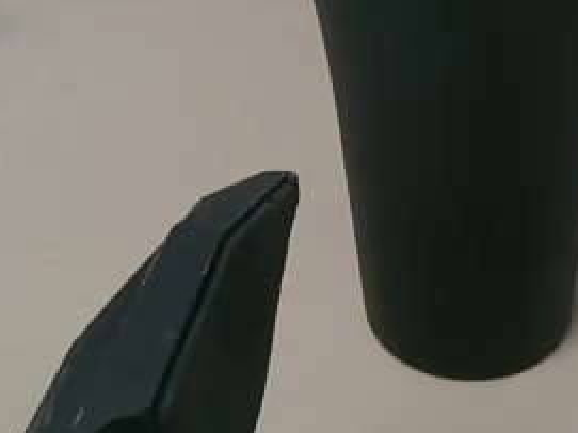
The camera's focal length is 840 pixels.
1. How far from the camera would you say the cup at column 476, row 124 is?
18.2 centimeters
2. closer to camera: the surface at column 508, row 45 or the surface at column 165, row 58?
The surface at column 508, row 45
3. Tell me which of the surface at column 75, row 107 and the surface at column 566, row 107 sits nearer to the lens.
The surface at column 566, row 107
4. So which is further, the surface at column 163, row 393 or the surface at column 28, row 3?
The surface at column 28, row 3
5. Is the gap between the camera and the surface at column 116, row 26 smaller than 28 centimeters? Write 1 for yes and 0 for no.
0
6. Could you tell me how far apart the surface at column 163, row 393 and the surface at column 75, row 107 really are?
31.4 centimeters
